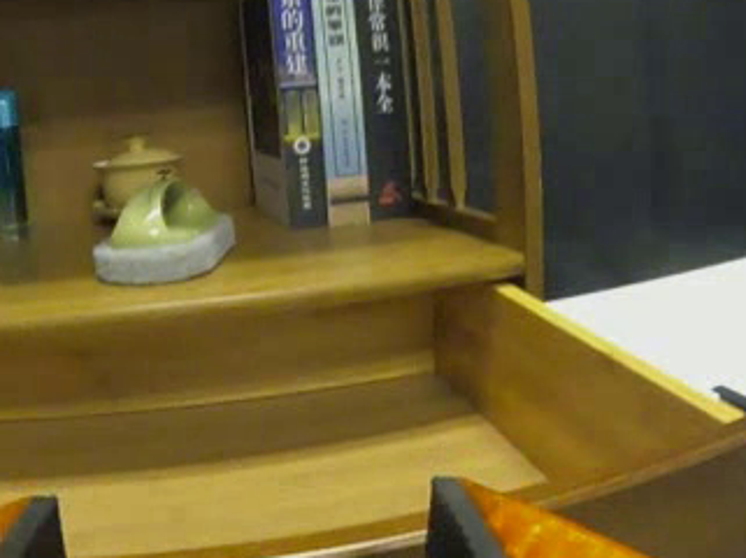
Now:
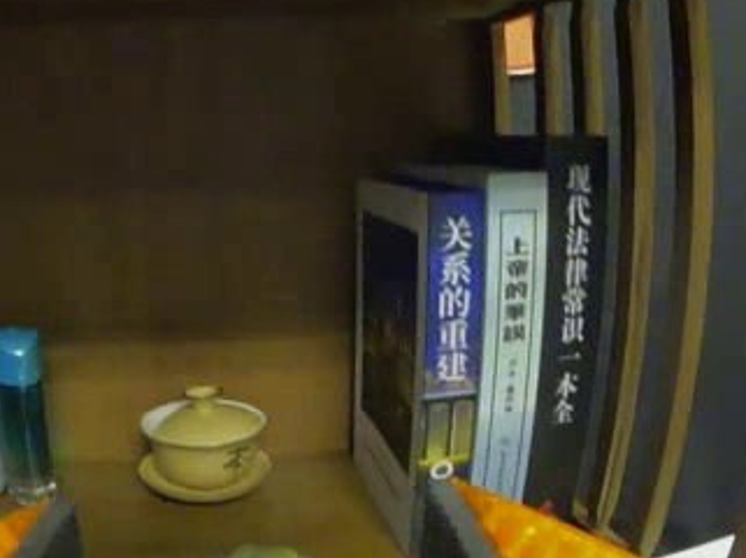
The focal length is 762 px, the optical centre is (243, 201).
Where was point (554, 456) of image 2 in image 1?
[384, 137]
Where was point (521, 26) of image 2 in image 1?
out of view
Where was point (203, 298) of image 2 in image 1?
[134, 84]
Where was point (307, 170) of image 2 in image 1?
out of view
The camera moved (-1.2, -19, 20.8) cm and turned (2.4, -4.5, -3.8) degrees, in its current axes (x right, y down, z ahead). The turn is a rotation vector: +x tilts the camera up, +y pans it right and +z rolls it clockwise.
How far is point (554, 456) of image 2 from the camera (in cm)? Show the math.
Same point in image 1: (384, 137)
Lens distortion: too large to triangulate
Depth ~ 38.4 cm
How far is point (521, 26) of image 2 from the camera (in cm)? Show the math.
Same point in image 1: out of view, so can't triangulate
Depth ~ 50.2 cm
